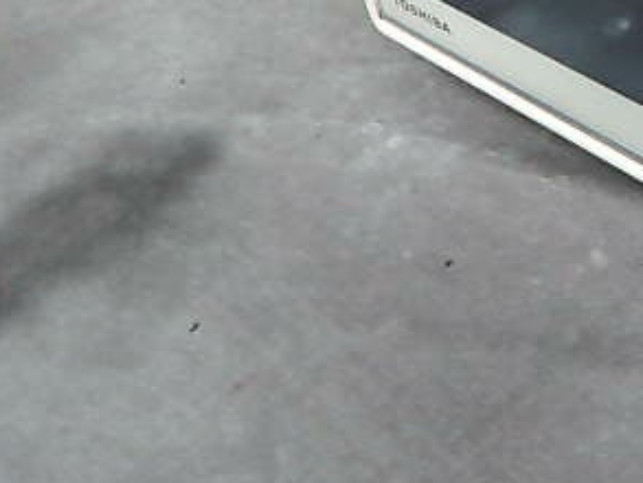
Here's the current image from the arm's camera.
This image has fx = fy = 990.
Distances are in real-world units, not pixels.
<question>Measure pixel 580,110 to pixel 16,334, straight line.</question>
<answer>29.1 cm</answer>
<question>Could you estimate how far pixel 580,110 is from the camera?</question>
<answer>43.4 cm</answer>
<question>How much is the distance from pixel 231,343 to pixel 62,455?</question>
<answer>8.7 cm</answer>
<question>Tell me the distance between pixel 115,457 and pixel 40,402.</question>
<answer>5.4 cm</answer>
